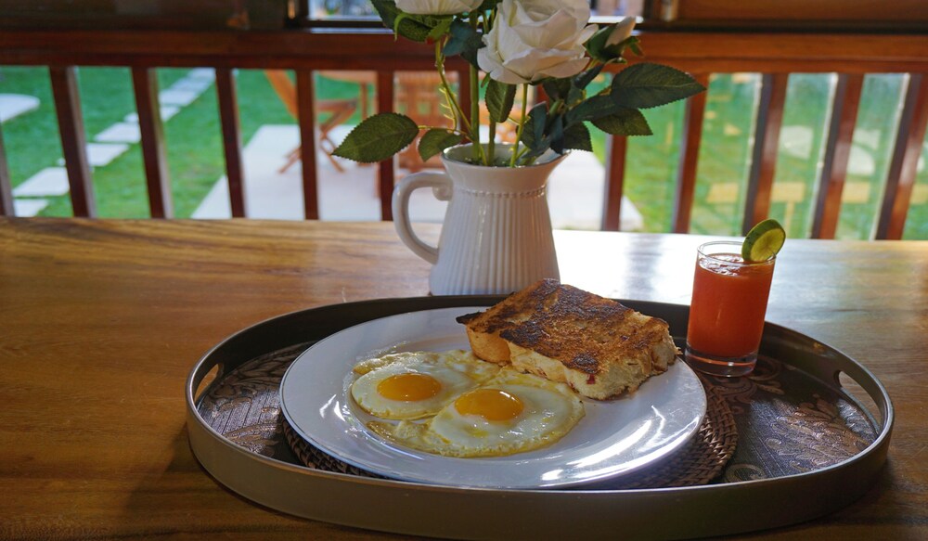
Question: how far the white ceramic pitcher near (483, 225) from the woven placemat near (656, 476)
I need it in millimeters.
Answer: 267 mm

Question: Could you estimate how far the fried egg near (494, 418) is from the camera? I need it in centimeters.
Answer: 71.3 cm

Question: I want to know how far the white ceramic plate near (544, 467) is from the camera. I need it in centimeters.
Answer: 66.6 cm

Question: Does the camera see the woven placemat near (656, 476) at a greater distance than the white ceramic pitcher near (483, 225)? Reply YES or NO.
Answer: NO

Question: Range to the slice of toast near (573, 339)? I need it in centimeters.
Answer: 78.4 cm

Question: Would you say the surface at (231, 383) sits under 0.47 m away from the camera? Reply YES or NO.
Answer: NO

